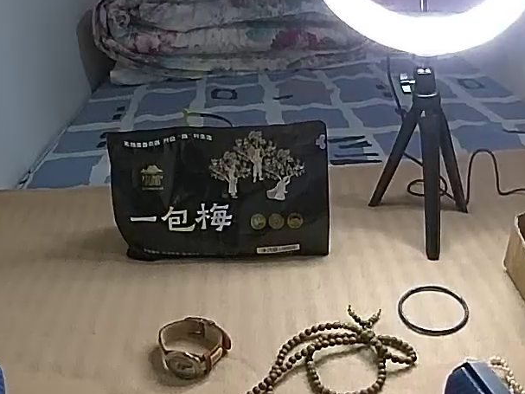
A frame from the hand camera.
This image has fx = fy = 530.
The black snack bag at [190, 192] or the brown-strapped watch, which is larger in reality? black snack bag
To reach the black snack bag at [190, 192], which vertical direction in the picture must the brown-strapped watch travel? up
